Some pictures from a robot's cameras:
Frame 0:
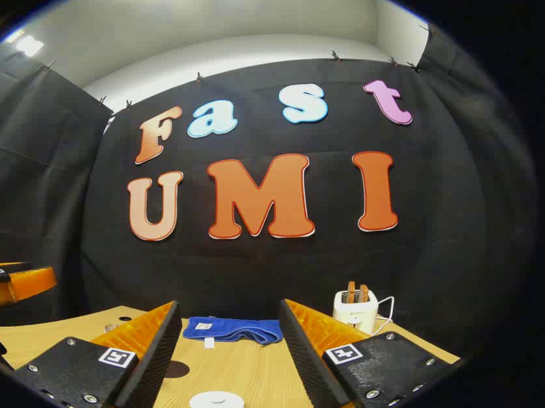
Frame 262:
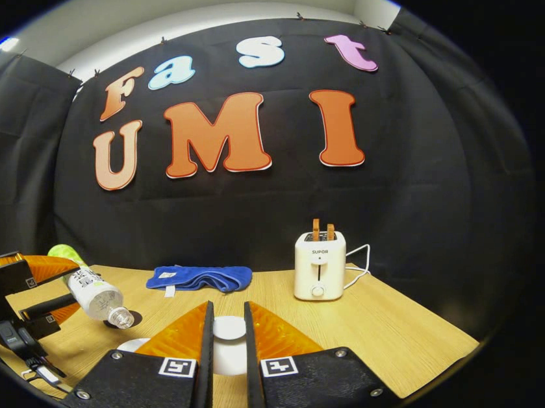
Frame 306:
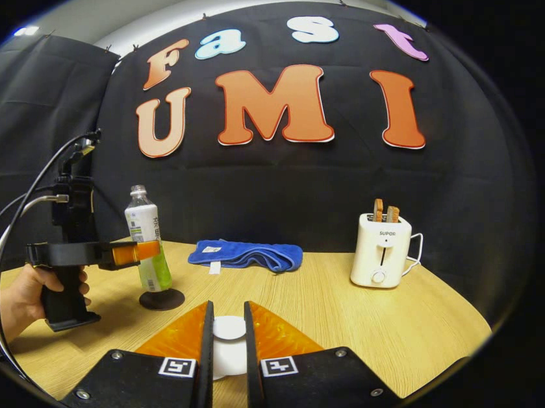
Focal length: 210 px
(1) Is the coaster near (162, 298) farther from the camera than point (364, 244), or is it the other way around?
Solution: point (364, 244)
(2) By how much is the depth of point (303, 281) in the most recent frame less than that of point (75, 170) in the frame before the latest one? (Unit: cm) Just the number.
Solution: 20.1
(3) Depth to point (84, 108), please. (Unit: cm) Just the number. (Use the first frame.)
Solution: 89.5
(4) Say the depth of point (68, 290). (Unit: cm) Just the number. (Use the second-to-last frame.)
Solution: 36.8
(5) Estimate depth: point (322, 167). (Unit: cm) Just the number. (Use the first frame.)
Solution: 68.8
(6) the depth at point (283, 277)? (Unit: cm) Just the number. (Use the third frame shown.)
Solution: 47.9
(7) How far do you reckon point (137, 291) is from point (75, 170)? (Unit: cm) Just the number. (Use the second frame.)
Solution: 76.4
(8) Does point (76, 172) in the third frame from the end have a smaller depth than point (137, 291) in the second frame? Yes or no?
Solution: no
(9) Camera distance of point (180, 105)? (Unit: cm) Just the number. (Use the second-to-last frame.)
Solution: 64.8
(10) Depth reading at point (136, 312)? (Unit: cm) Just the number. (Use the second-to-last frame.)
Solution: 35.1
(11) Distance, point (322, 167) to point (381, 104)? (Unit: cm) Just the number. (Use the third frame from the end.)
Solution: 47.1
